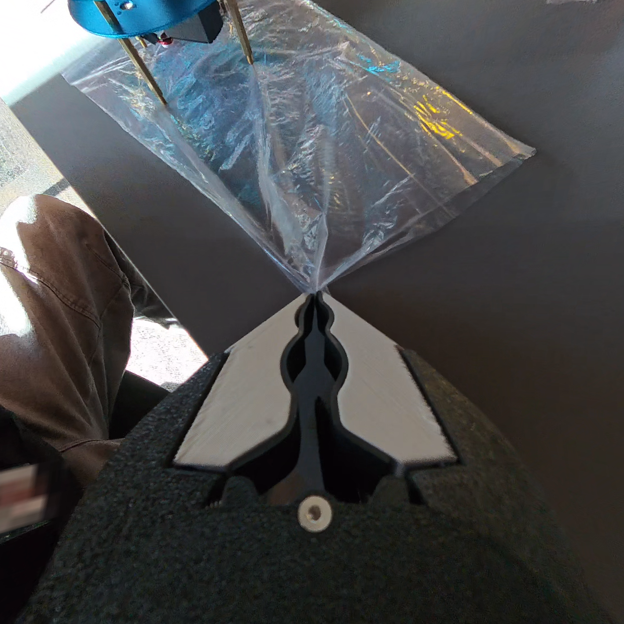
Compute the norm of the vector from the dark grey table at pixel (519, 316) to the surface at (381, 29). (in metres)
approx 0.219 meters
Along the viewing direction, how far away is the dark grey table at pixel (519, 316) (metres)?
0.140 meters from the camera.
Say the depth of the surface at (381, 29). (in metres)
0.215 meters or so.
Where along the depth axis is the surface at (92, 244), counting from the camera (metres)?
0.332 meters, roughly.
